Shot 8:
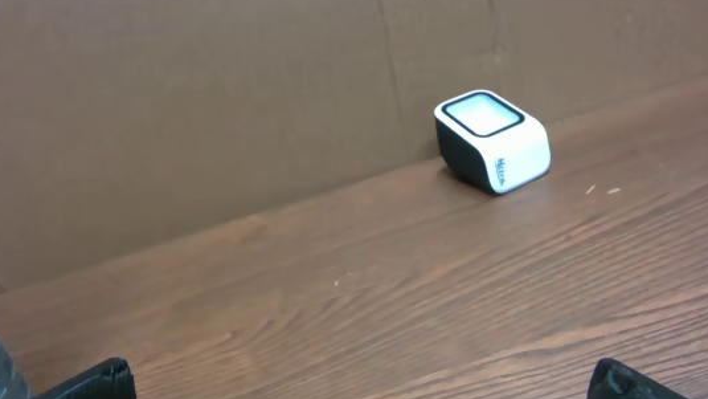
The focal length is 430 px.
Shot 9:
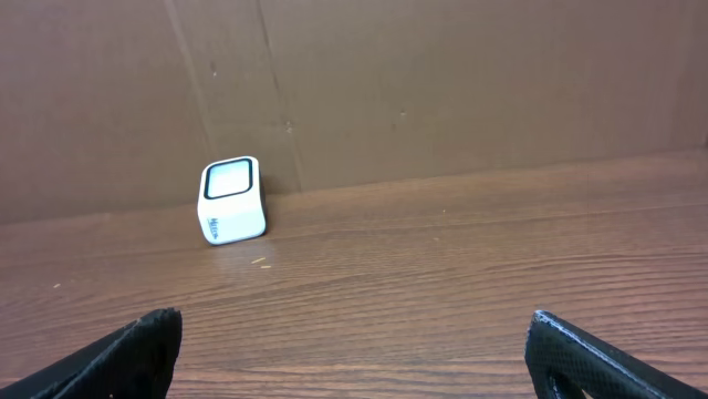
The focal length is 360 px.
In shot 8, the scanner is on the right.
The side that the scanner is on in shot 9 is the left.
